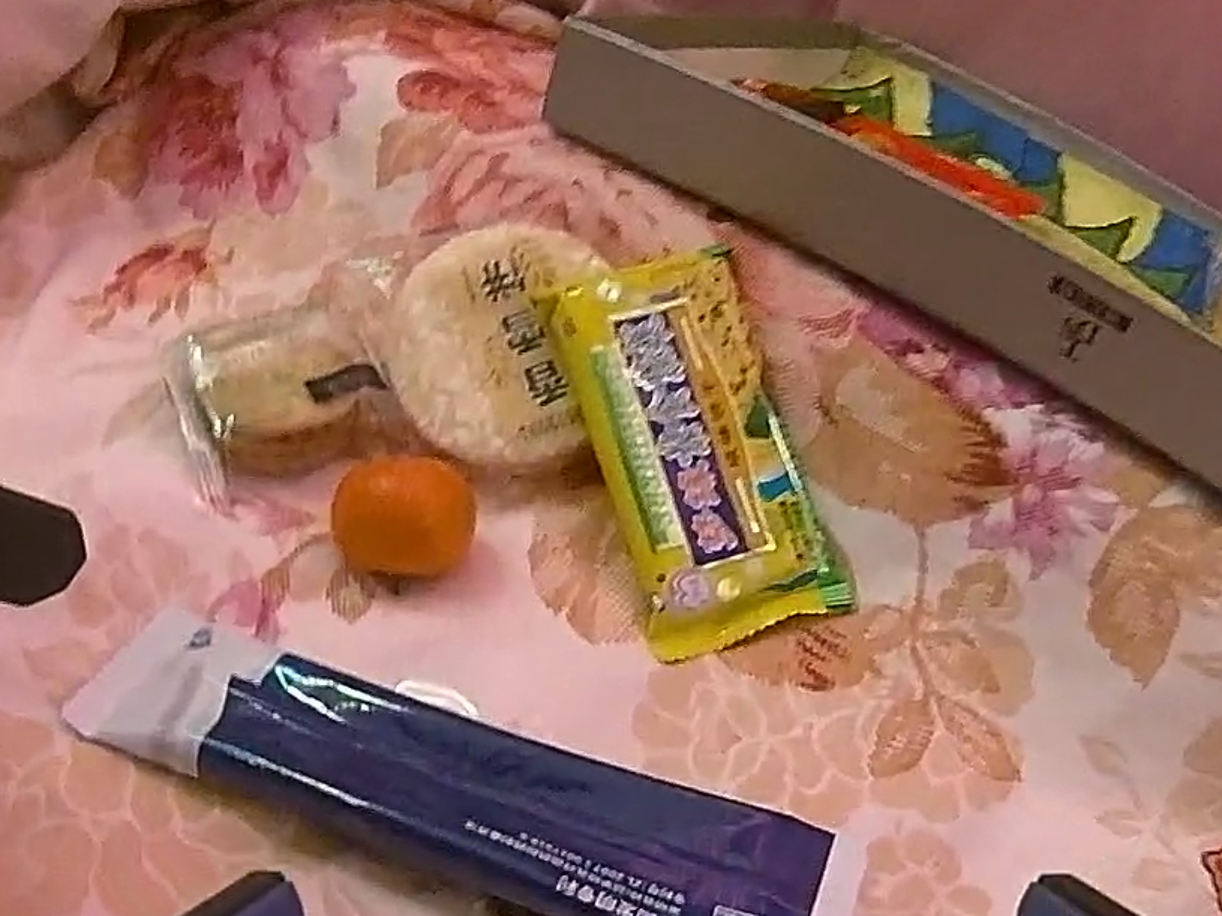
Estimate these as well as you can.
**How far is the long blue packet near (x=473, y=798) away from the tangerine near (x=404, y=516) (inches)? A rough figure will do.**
3 inches

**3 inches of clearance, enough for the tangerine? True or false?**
True

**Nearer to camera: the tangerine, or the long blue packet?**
The long blue packet

